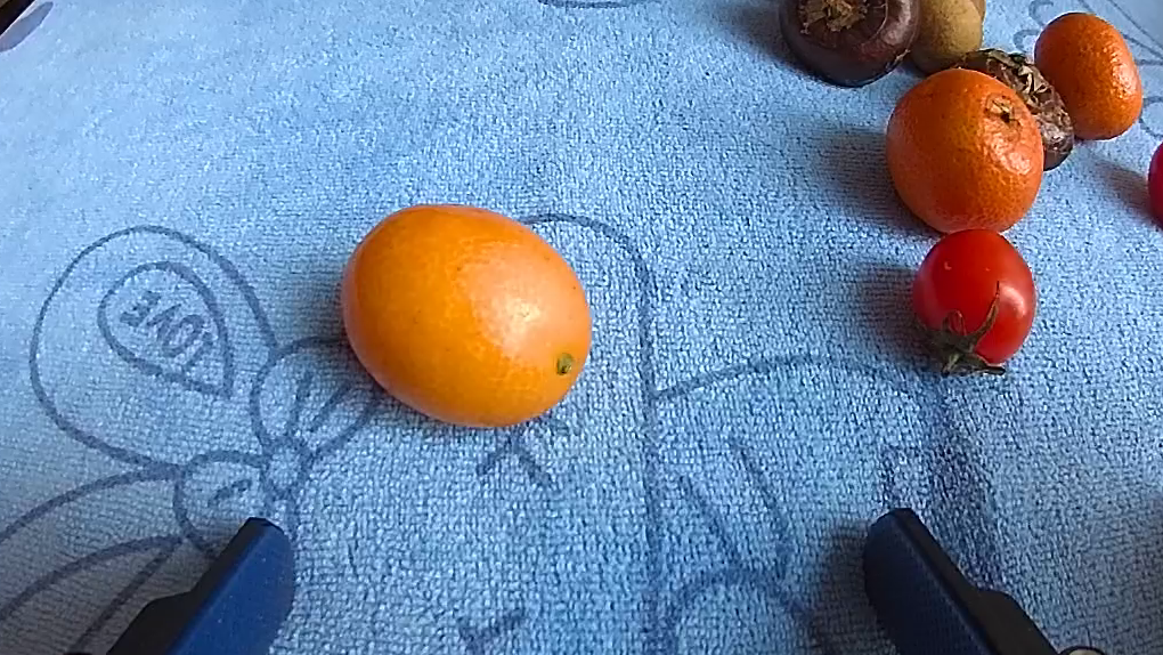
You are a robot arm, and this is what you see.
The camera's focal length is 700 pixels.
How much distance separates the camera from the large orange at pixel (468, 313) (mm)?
About 106 mm from the camera.

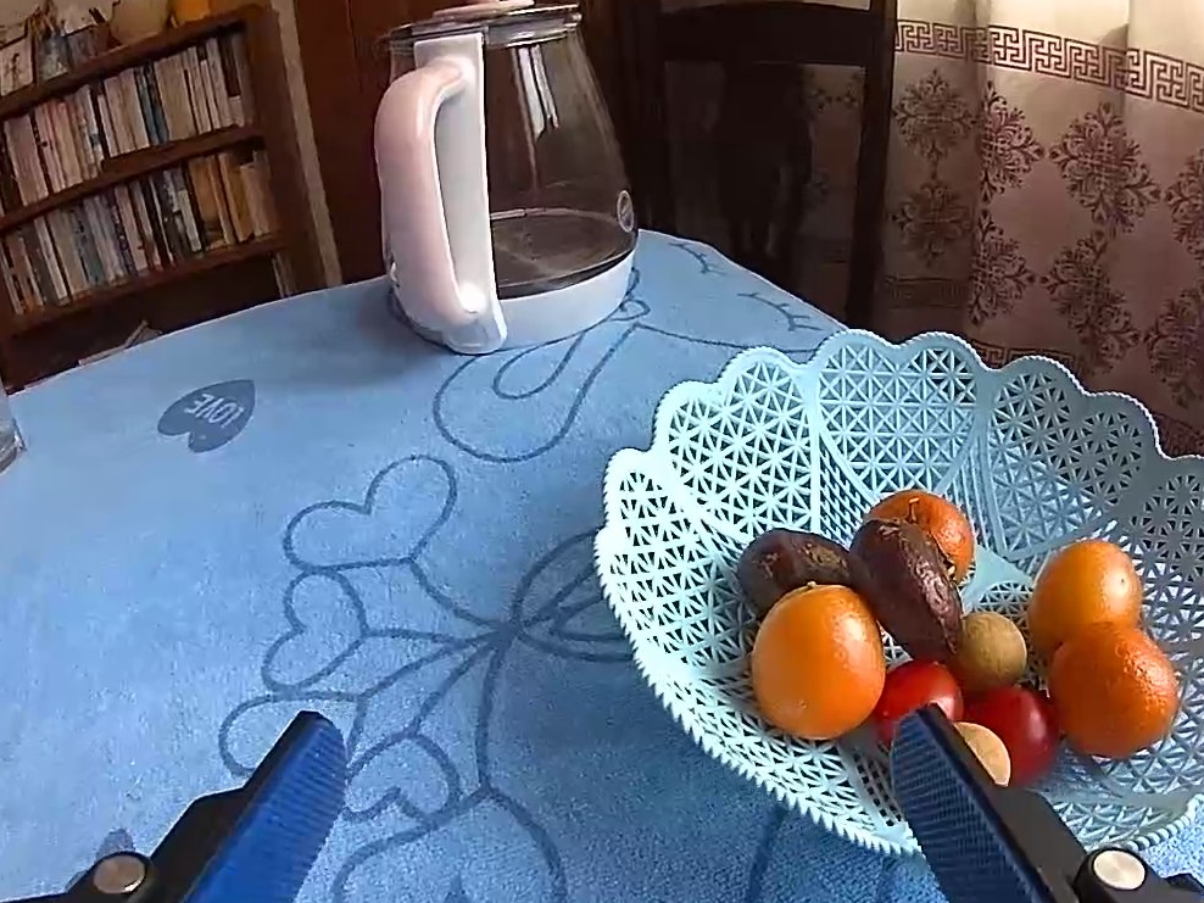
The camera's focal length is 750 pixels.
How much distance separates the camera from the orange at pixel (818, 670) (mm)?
About 182 mm from the camera.

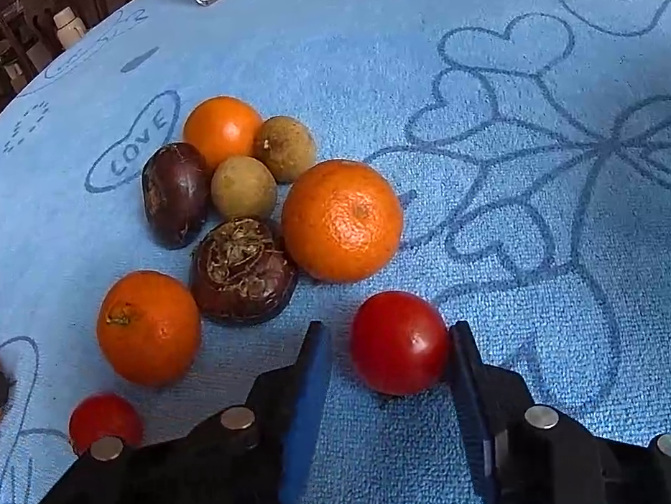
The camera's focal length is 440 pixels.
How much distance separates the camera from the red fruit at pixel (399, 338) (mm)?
About 109 mm from the camera.

